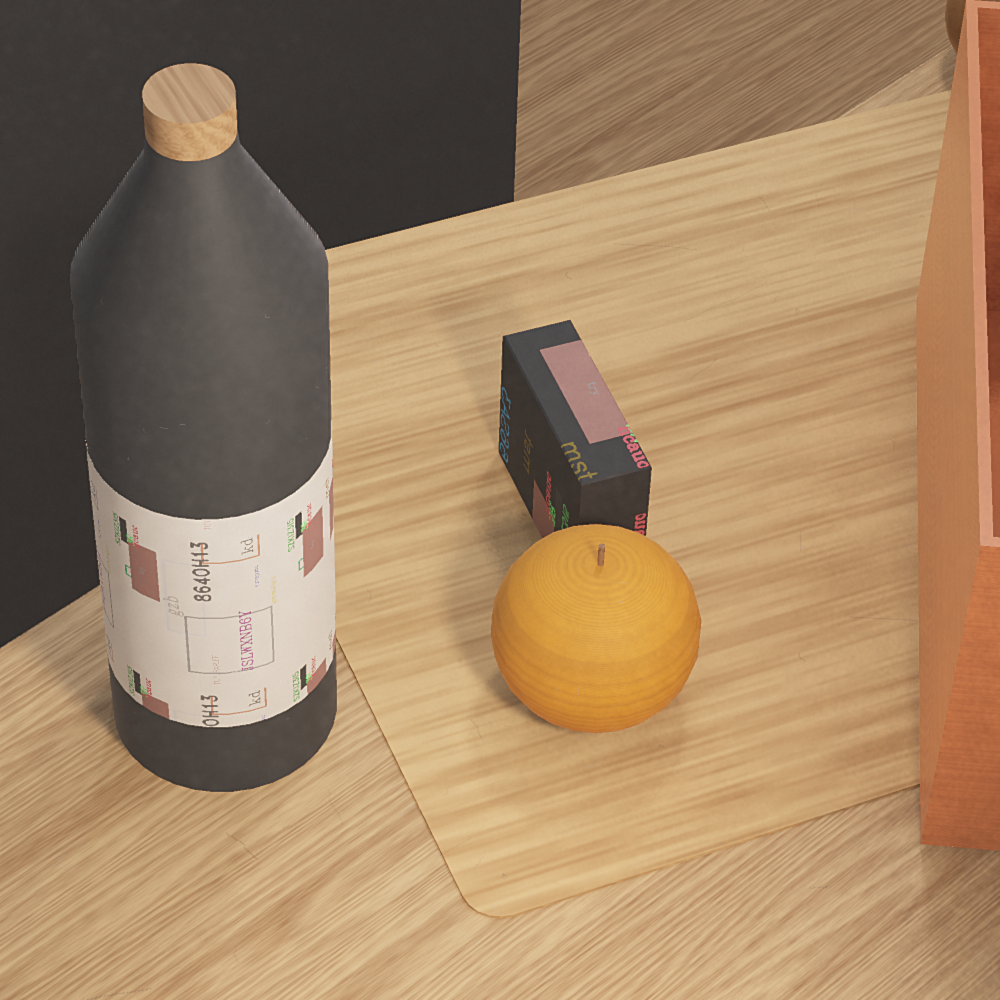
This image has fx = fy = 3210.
**How far into the scene is the surface at <211, 190>, counting from the camera in centimetres?**
around 105 cm

**Check: the surface at <677, 328> nearer than 60 cm to camera? (yes/no)**
no

**Calculate the distance from the box seen at <568, 435> to the surface at <211, 190>. In centimetres, please.**
around 26 cm

**Work out how far the bottle seen at <209, 450> is from the camera's viewpoint. In centimetres, please.**
around 110 cm

**Does the surface at <89, 543> appear closer to the camera than the surface at <122, 627> in this picture? (yes/no)**
no

